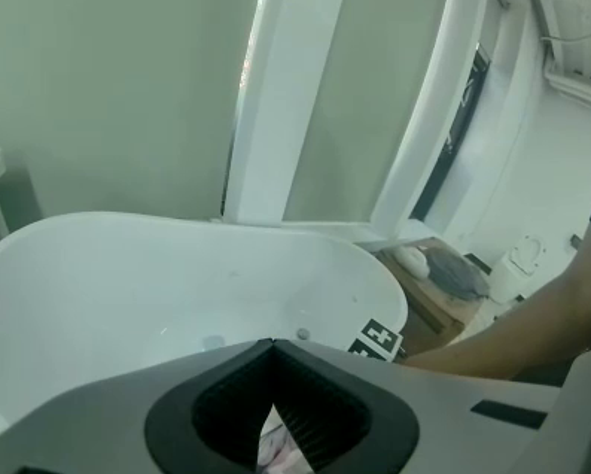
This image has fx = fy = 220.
Input: From this vantage point, how far off is pixel (x=451, y=272)? (in m)
Output: about 1.006 m
Input: whats closer to the camera pixel (x=383, y=169) or pixel (x=374, y=115)
Output: pixel (x=374, y=115)
Input: Depth estimate for pixel (x=413, y=243), please. (in m)
Output: about 1.262 m
Input: Say whether pixel (x=414, y=242) sits closer to the lens than pixel (x=442, y=267) does. Write 1 for yes and 0 for no.
Output: 0
Input: Now find how far pixel (x=413, y=243) is from pixel (x=414, y=242). (in m)
Output: about 0.050 m
